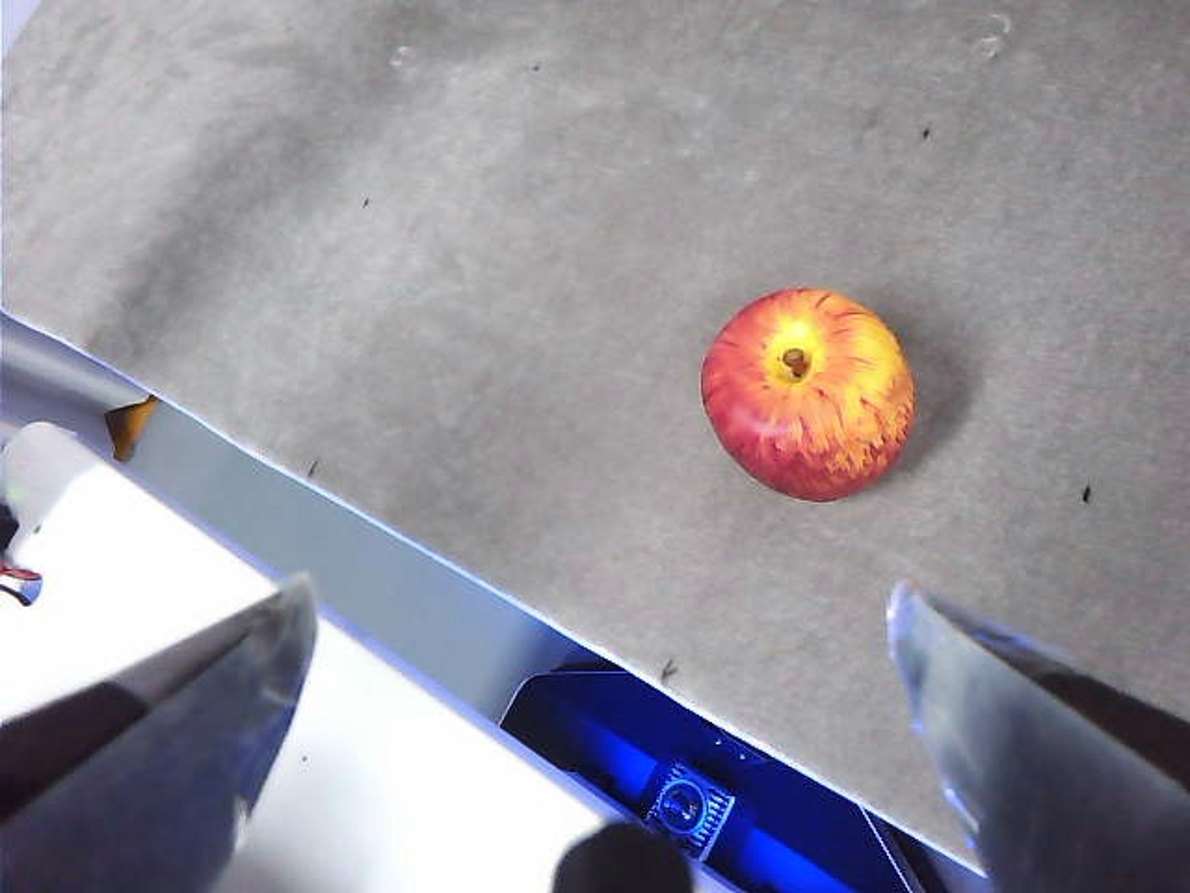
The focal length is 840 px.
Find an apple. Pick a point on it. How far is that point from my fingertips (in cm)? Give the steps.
Where the fingertips would meet: pixel (609, 605), depth ≈ 13.4 cm
Apple: pixel (809, 391), depth ≈ 27.3 cm
Ahead = object depth − fingertip depth = 27.3 − 13.4 = 13.9 cm
Right of the fingertips ≈ 6.5 cm
Down from the fingertips ≈ -4.3 cm
Straight-line distance = √(ahead² + right² + down²) = √(13.9² + 6.5² + (-4.3)²) = 15.9 cm
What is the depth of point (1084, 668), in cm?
27.4
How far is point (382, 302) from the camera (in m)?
0.452
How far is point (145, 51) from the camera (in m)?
0.636
